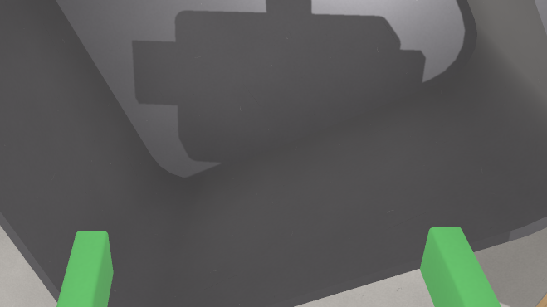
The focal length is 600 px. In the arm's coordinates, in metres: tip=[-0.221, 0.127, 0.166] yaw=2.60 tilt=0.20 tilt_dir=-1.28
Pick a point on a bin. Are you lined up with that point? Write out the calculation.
Bin: at (238, 90)
Spot straight below the gripper: (286, 66)
Offset right in the image ≈ -0.017 m
Offset up in the image ≈ -0.010 m
Image right, in the arm's axes = (cos(yaw), sin(yaw)) = (cos(2.60), sin(2.60)) = (-0.857, 0.516)
Image up, in the arm's axes = (-sin(yaw), cos(yaw)) = (-0.516, -0.857)
Move = offset right × image right + offset up × image up = -0.017 × (-0.857, 0.516) + (-0.010) × (-0.516, -0.857) = (0.020, 0.000) m
Goal = tip + move = (-0.221, 0.127) + (0.020, 0.000) = (-0.201, 0.127) m
Distance to move = √(0.020² + 0.000²) = 0.02000 m
Lined up (within 0.02 m)? 0.02000 ≥ 0.02, so no
